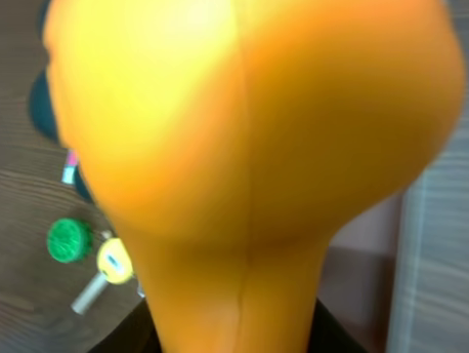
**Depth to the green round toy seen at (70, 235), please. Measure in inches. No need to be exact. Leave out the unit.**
16

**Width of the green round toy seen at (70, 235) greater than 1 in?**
Yes

